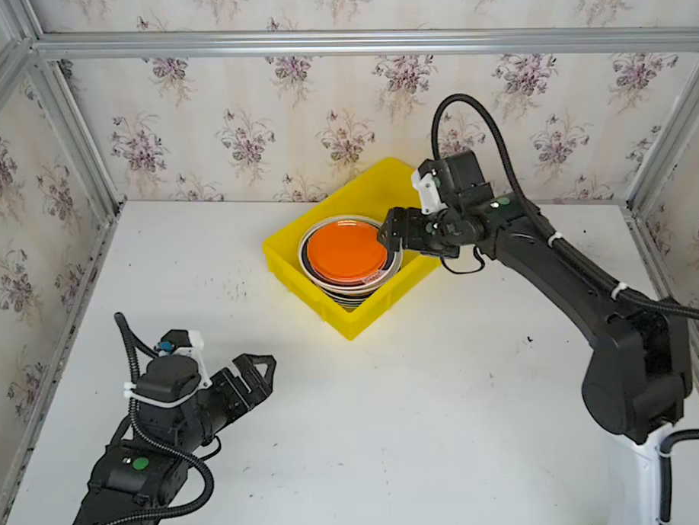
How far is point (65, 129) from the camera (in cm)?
107.2
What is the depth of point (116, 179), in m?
1.226
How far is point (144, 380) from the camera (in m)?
0.602
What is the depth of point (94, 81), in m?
1.119
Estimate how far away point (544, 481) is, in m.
0.859
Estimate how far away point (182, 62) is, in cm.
106.7
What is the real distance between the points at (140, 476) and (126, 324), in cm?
19.1
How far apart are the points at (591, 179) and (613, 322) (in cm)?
80.6
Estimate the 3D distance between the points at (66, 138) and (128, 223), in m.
0.219
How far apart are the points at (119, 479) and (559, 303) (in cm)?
49.8
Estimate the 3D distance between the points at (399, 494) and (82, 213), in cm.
84.9
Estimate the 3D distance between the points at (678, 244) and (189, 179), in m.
1.061
